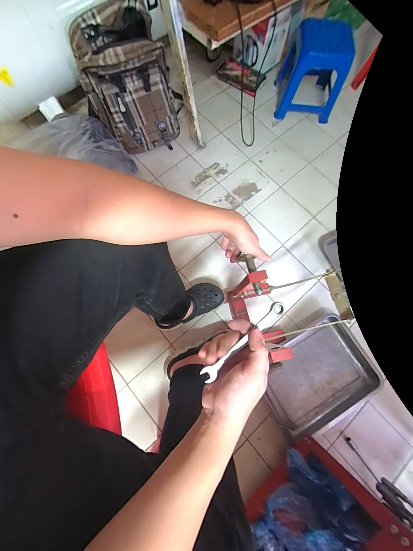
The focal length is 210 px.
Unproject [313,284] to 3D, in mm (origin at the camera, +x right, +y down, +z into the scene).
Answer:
(408, 35, 791)

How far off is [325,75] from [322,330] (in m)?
1.103

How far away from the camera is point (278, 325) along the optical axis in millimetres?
768

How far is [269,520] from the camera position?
52.1 centimetres

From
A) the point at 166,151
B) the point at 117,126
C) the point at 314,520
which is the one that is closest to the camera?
the point at 314,520

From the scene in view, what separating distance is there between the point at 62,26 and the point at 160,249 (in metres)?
0.856

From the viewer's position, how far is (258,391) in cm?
22.1

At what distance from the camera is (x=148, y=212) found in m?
0.250

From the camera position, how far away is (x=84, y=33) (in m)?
0.615

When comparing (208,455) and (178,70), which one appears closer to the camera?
(208,455)

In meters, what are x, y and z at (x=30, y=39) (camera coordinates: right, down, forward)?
(-0.531, -0.710, 0.624)

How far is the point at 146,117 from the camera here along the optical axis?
2.764 feet

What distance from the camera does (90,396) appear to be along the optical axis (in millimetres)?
376

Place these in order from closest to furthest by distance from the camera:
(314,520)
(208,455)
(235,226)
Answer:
1. (208,455)
2. (235,226)
3. (314,520)

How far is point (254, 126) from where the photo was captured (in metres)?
0.946

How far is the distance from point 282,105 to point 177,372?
3.822 ft

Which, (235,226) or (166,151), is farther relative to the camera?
(166,151)

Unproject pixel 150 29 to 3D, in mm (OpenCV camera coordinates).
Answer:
(-203, -888, 748)

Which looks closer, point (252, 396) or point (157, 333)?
point (252, 396)

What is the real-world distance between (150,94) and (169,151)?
0.669ft

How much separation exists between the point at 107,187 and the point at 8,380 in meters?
0.266

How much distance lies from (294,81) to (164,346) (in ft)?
3.813

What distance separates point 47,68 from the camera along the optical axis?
698 millimetres
